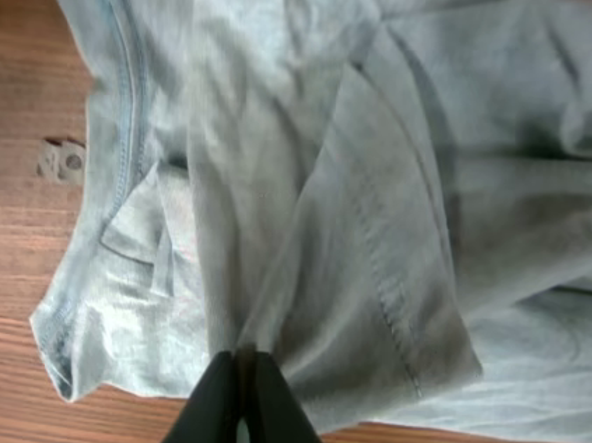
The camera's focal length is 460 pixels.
**Question:** Which is nearer to the camera, would you say: the spot at pixel (566,189) or the spot at pixel (97,17)?
Options: the spot at pixel (566,189) | the spot at pixel (97,17)
**Answer:** the spot at pixel (97,17)

**Question:** What's the distance to the spot at pixel (561,369) from the camera position?
Options: 22.9 centimeters | 44.7 centimeters
**Answer:** 22.9 centimeters

**Question:** The spot at pixel (466,13) from the spot at pixel (568,9), distance?
Options: 3.3 centimeters | 6.0 centimeters
**Answer:** 3.3 centimeters

**Question:** Depth estimate for the spot at pixel (381,112), please.
Options: 16.6 centimeters | 25.2 centimeters
**Answer:** 16.6 centimeters

